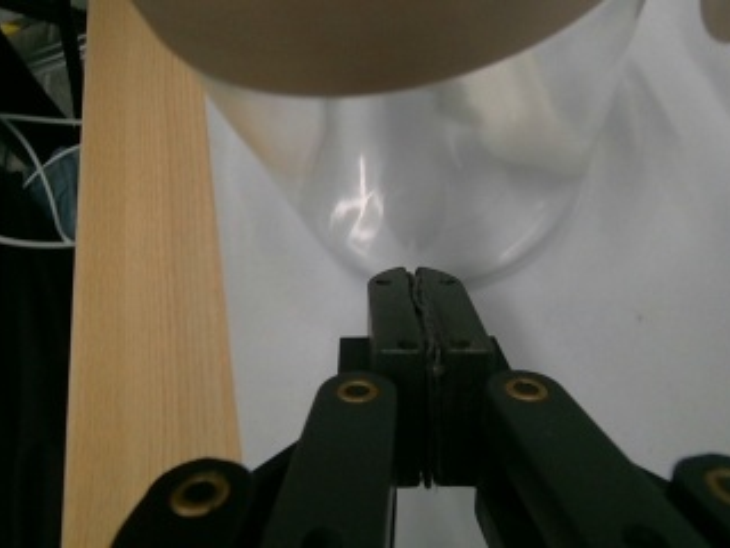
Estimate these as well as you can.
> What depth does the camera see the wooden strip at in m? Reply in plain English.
I'd say 0.171 m.
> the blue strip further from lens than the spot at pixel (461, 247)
I can't tell, because I don't see any blue strip.
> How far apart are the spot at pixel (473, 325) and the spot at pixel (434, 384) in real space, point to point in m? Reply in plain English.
0.012 m
